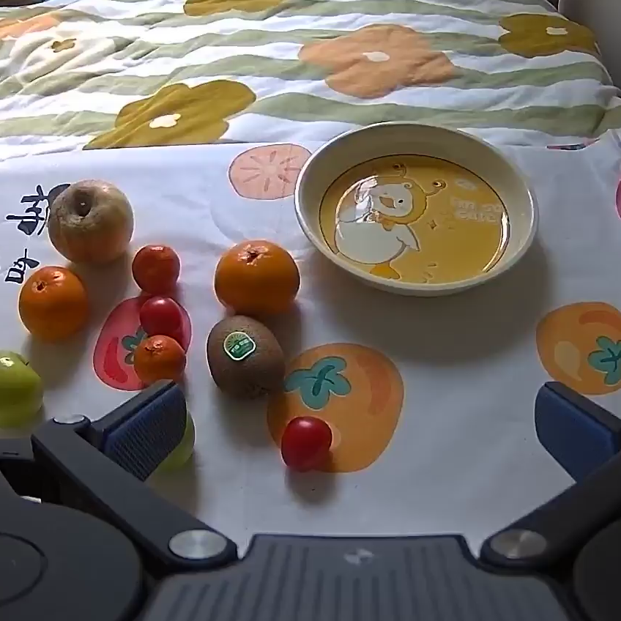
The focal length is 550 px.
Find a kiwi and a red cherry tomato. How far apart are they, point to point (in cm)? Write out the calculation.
Kiwi: at (244, 357), depth ≈ 33.8 cm
Red cherry tomato: at (305, 442), depth ≈ 31.6 cm
Difference in the image plane ≈ 6.3 cm
Depth difference = 33.8 − 31.6 = 2.2 cm
Straight-line distance = √(difference in the image plane² + depth difference²) = √(6.3² + 2.2²) = 6.7 cm
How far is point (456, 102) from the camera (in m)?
0.903
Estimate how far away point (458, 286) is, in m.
0.378
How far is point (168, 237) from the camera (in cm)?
45.3
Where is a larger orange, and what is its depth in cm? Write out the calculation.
Pixel: (257, 274)
Edges: (214, 278), (299, 278)
Apparent size = 299 − 214 = 85 px
Real size ≈ 6.0 cm
Depth = focal length × real size ÷ apparent size = 550 × 6.0 ÷ 85 = 38.8 cm
